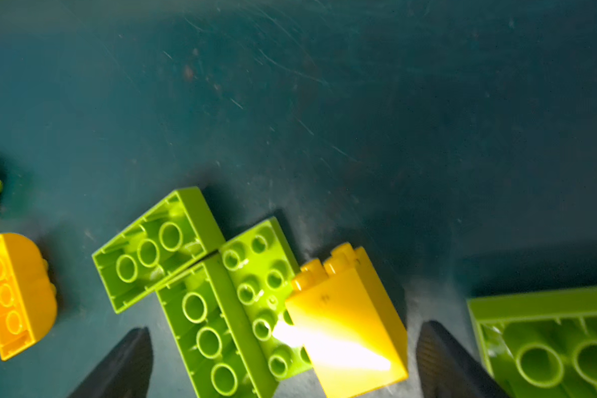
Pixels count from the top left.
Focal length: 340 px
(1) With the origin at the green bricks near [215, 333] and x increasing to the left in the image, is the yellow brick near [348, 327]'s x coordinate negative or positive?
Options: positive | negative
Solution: negative
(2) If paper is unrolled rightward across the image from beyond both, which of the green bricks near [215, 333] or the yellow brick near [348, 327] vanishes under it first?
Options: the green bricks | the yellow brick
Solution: the green bricks
